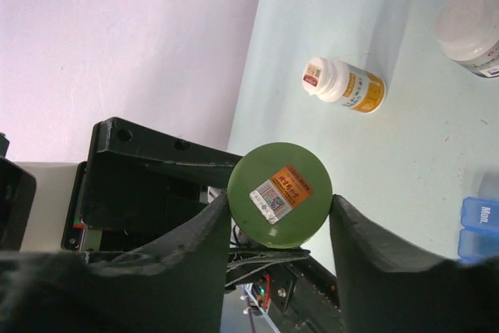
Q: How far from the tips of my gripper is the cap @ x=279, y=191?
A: Something like 2.4 centimetres.
